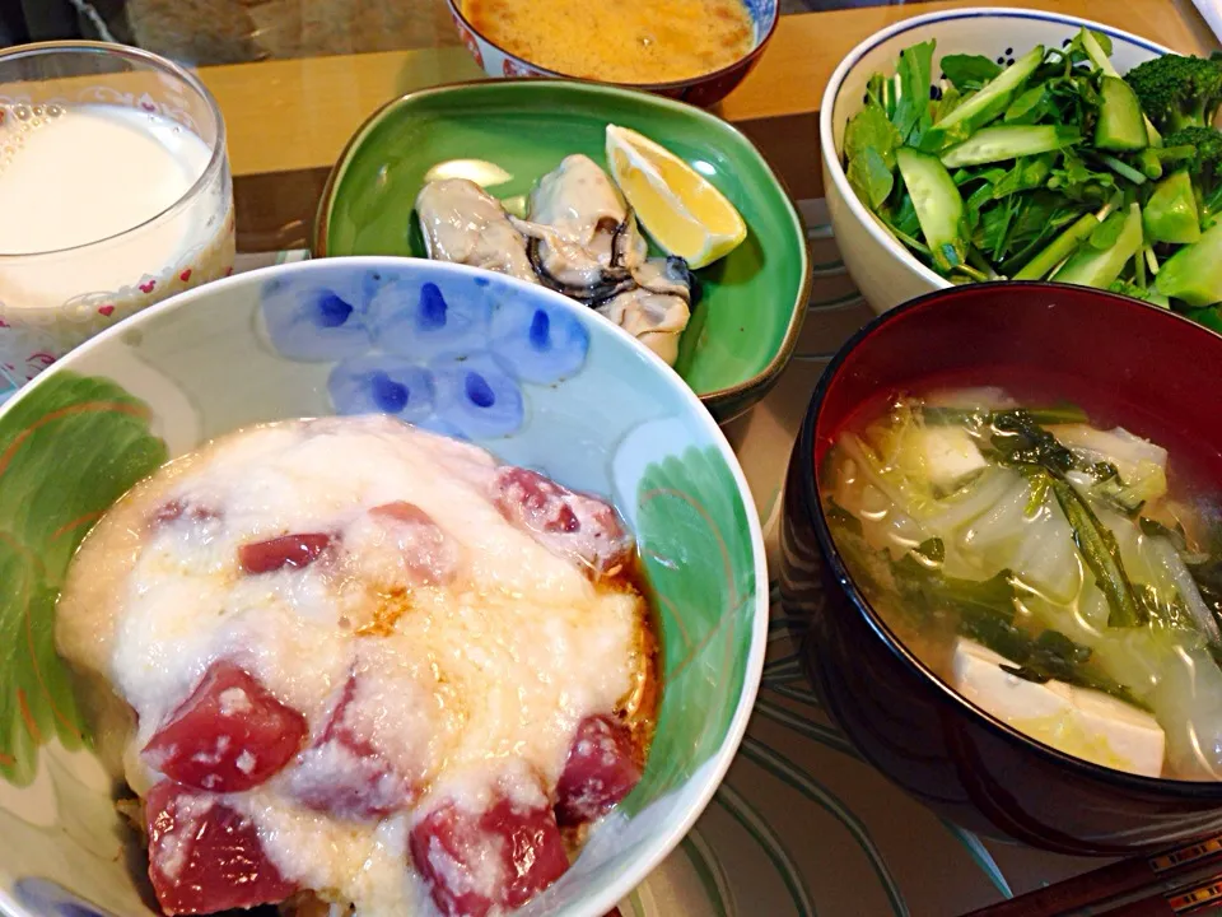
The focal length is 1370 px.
Operator: Am I right that the raw tuna cube located at (227, 734) is wider than 12 millimeters?
Options: Yes | No
Robot: Yes
Operator: camera to the lemon wedge located at (674, 199) distance pls
Options: 652 millimeters | 371 millimeters
Robot: 371 millimeters
Operator: How wide is the lemon wedge located at (674, 199), for grasping purposes?
Options: 21 millimeters | 10 millimeters | 4 millimeters
Robot: 21 millimeters
Operator: Tell me how far into the scene the raw tuna cube located at (227, 734) sits, measured from the camera.
Options: 912 millimeters | 455 millimeters | 1830 millimeters | 227 millimeters
Robot: 227 millimeters
